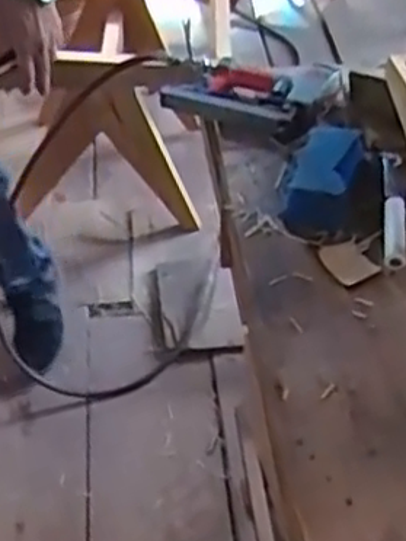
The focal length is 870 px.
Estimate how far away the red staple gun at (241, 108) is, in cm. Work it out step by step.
Edges: (159, 97), (345, 100)
Physical span ~ 25.2 cm
Span in pixels = sqrt((345 - 159)**2 + (100 - 97)**2) = 186 px
Depth = focal length * physical span / span in pixels = 870 * 25.2 / 186 = 117.9 cm
